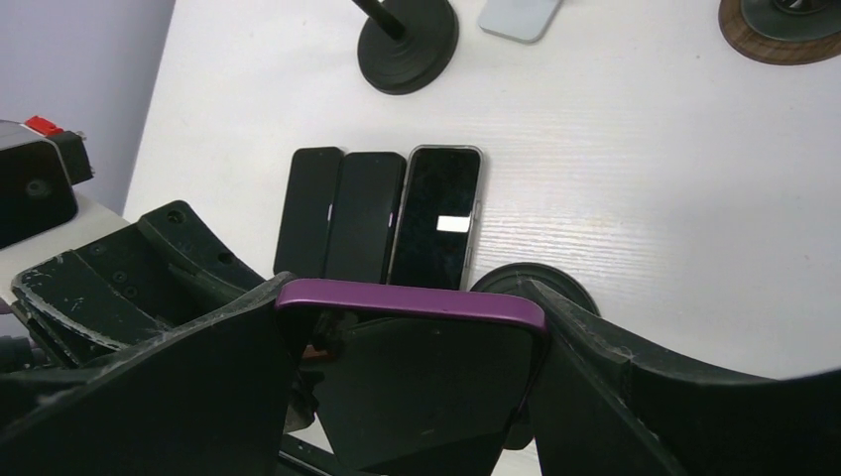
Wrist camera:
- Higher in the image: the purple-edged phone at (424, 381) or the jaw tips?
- In the image, the jaw tips appear higher than the purple-edged phone at (424, 381).
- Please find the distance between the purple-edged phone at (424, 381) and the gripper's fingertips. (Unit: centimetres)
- 3.9 cm, roughly.
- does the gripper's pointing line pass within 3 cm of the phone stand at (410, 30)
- no
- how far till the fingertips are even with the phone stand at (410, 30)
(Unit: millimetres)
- Approximately 348 mm.
